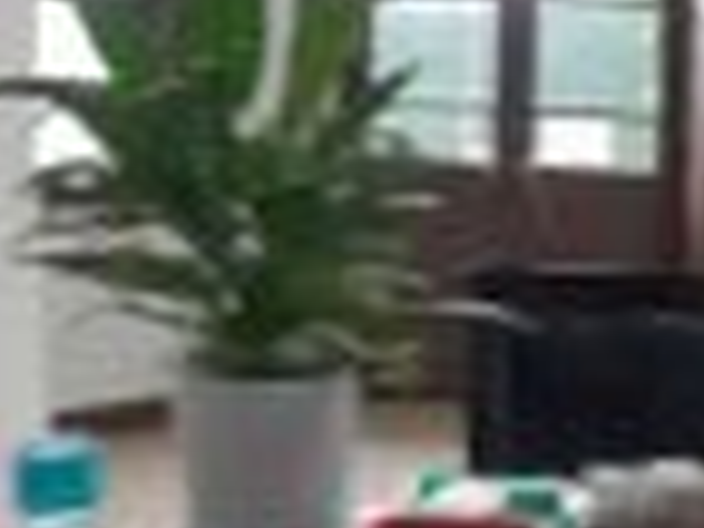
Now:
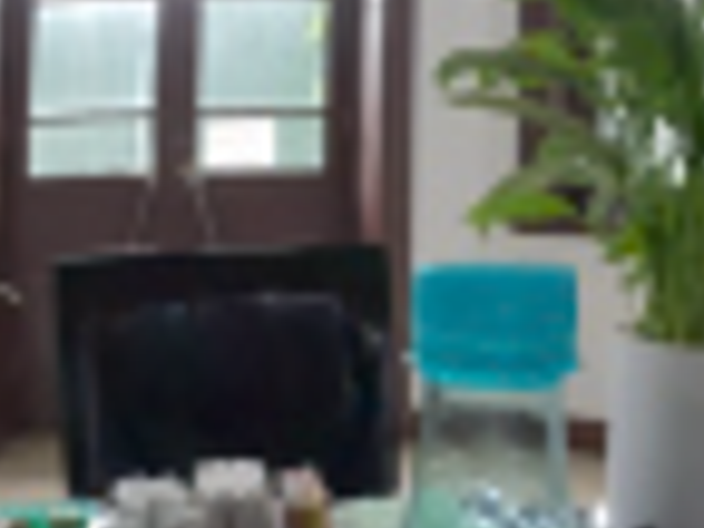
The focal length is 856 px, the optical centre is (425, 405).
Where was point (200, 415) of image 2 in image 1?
[601, 410]
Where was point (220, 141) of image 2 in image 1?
[556, 139]
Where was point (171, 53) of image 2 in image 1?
[508, 52]
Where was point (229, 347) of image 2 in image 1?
[619, 356]
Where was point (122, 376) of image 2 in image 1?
[527, 373]
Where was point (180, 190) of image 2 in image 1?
[518, 181]
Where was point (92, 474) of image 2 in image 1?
[498, 446]
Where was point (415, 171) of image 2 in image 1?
out of view
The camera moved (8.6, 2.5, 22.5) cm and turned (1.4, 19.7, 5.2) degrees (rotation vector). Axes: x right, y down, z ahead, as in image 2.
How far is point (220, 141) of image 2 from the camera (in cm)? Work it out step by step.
Same point in image 1: (556, 139)
Lens distortion: too large to triangulate
Depth: about 339.5 cm
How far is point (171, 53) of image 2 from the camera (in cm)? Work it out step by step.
Same point in image 1: (508, 52)
Lens distortion: too large to triangulate
Depth: about 324.2 cm
